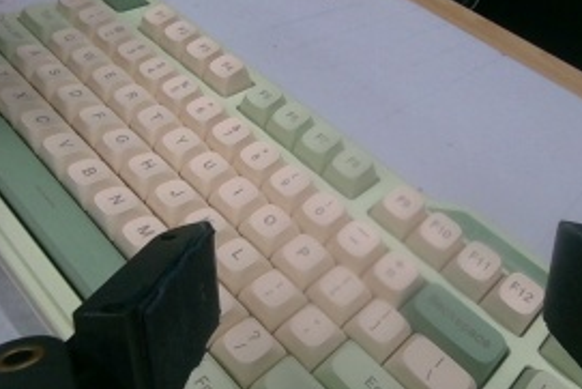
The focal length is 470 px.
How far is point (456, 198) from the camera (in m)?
0.258
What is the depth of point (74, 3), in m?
0.245
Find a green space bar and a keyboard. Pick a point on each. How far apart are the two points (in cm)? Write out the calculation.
Green space bar: at (82, 252), depth ≈ 15.7 cm
Keyboard: at (387, 381), depth ≈ 14.6 cm
Gap across the image ≈ 10.9 cm
Depth gap = 15.7 - 14.6 = 1.1 cm
Straight-line distance = sqrt(gap across the image^2 + depth gap^2) = sqrt(10.9^2 + 1.1^2) = 11.0 cm
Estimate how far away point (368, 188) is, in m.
0.203
